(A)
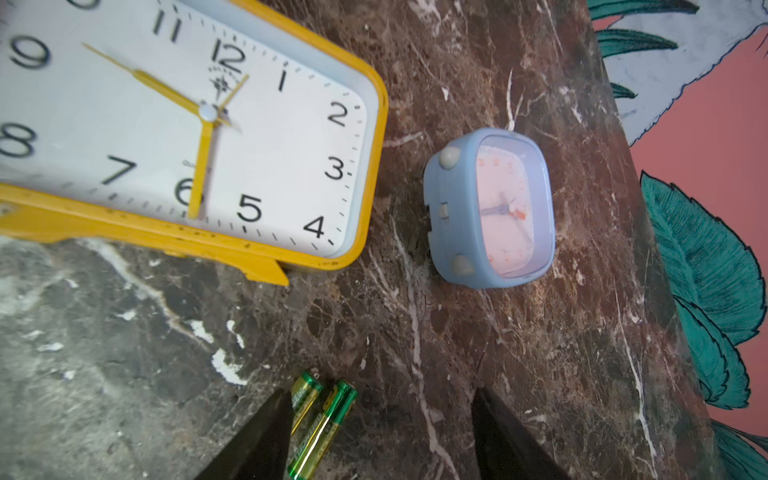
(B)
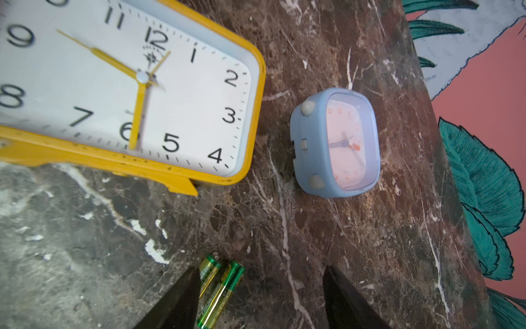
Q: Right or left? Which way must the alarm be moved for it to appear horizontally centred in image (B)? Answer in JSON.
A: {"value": "right"}
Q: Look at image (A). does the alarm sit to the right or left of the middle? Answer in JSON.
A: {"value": "left"}
